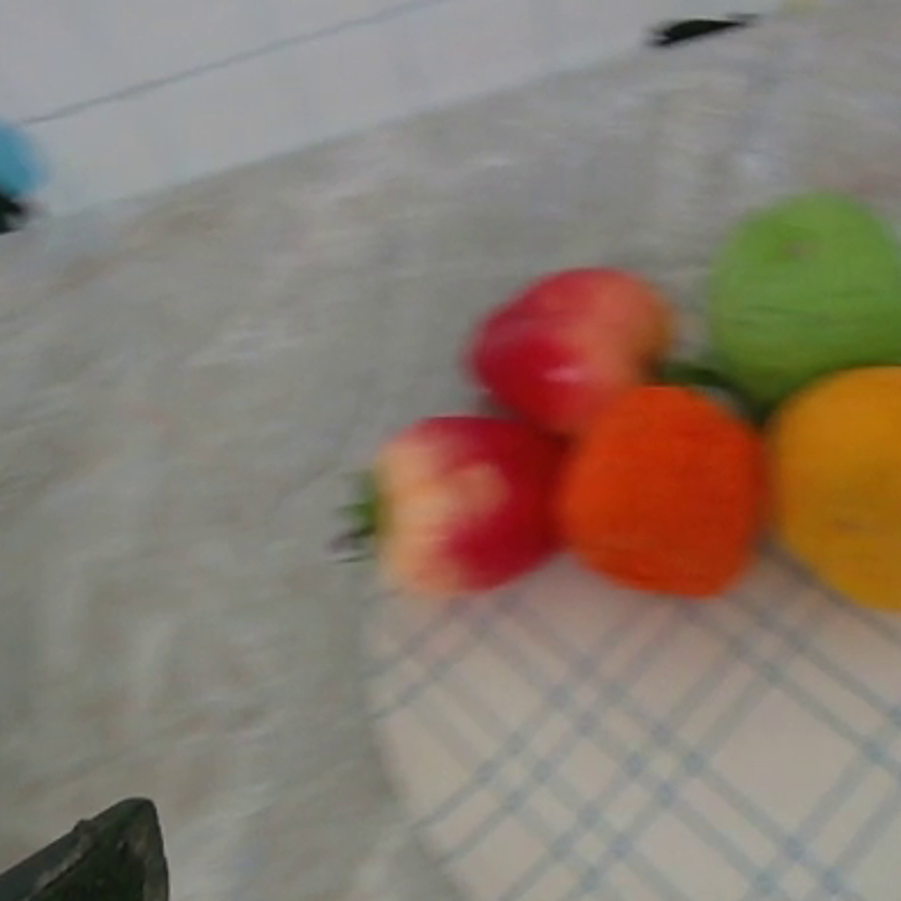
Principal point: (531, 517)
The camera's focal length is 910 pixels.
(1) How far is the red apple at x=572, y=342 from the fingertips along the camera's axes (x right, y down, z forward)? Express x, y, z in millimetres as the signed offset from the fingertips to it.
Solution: (11, -90, 190)
